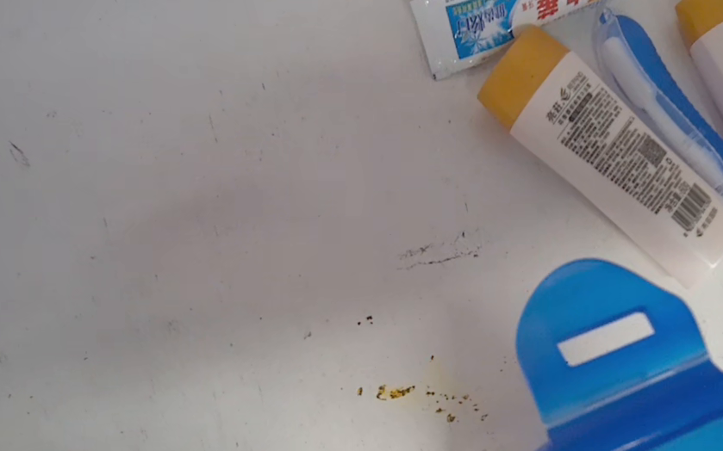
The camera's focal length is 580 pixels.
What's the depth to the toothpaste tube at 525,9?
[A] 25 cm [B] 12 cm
[A] 25 cm

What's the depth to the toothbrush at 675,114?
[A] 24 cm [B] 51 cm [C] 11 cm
[A] 24 cm

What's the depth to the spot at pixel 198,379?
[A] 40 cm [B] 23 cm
[B] 23 cm

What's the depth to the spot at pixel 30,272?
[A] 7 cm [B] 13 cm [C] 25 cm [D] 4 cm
[C] 25 cm

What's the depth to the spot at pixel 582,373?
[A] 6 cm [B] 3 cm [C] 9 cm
[C] 9 cm

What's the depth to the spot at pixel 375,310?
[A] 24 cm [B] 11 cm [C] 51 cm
[A] 24 cm

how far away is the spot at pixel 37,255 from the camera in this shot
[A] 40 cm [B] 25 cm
[B] 25 cm

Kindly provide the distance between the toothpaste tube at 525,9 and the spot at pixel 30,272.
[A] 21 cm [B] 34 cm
[A] 21 cm

